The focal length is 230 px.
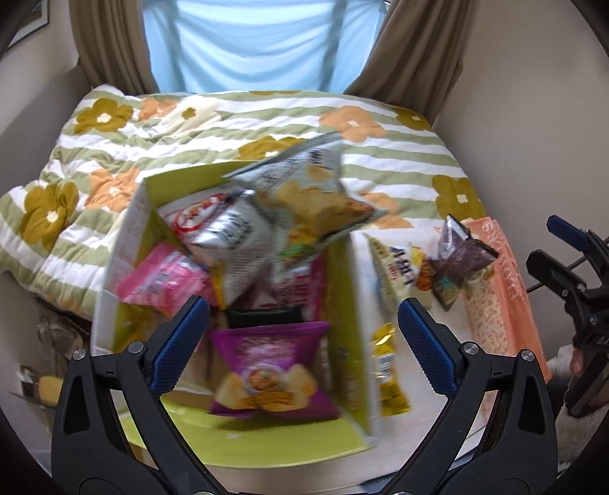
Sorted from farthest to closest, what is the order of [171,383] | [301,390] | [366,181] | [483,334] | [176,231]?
[366,181] → [483,334] → [176,231] → [301,390] → [171,383]

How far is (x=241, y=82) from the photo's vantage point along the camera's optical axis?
115.1 cm

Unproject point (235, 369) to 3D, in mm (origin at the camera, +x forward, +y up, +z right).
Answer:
(184, -125, -64)

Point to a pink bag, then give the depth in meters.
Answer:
(164, 278), 0.216 meters

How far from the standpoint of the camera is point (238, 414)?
0.571 feet

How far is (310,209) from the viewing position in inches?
6.73

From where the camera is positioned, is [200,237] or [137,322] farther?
[137,322]

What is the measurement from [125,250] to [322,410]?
269mm

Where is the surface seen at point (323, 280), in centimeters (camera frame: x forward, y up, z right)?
(28.3, -5.6, 2.3)

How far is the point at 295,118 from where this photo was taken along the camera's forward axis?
88.0 cm

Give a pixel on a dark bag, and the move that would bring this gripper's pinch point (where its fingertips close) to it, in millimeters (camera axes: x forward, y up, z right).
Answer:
(463, 255), offset (159, 3, 236)

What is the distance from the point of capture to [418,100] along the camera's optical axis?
1125 millimetres

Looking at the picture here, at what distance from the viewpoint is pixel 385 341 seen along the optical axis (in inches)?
9.75

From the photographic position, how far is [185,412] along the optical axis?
0.191 meters

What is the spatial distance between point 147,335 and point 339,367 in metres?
0.234

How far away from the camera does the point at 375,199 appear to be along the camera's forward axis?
0.684 m

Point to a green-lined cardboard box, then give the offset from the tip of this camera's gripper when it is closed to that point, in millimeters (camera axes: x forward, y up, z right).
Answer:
(348, 289), offset (85, -18, 42)

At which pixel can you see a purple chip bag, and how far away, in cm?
[267,366], 18.2 cm

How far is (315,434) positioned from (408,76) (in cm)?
149.6

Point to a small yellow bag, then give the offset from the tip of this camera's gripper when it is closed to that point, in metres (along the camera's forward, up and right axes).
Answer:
(388, 369), offset (0.089, -0.118, 0.095)

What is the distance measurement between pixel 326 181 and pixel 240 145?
69.8 cm

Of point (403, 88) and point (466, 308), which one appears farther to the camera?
point (403, 88)

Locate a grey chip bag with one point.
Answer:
[312, 198]
